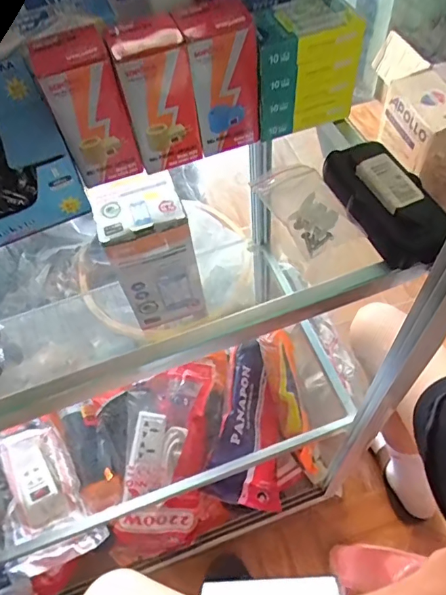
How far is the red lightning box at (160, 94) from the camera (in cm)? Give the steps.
Edges: (138, 20), (181, 165)
True size: about 11.3 cm
Size in the image = sqrt((181 - 138)^2 + (165 - 20)^2) = 151 px
Focal length: about 460 px
Depth = focal length * true size / size in the image = 460 * 11.3 / 151 = 34.4 cm
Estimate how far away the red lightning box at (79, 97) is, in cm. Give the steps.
Edges: (60, 33), (110, 182)
True size: about 11.5 cm
Size in the image = sqrt((110 - 60)^2 + (182 - 33)^2) = 157 px
Depth = focal length * true size / size in the image = 460 * 11.5 / 157 = 33.7 cm
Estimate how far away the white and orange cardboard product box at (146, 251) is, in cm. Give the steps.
Edges: (129, 177), (166, 327)
True size: about 21.8 cm
Size in the image = sqrt((166 - 129)^2 + (327 - 177)^2) = 154 px
Depth = focal length * true size / size in the image = 460 * 21.8 / 154 = 65.1 cm
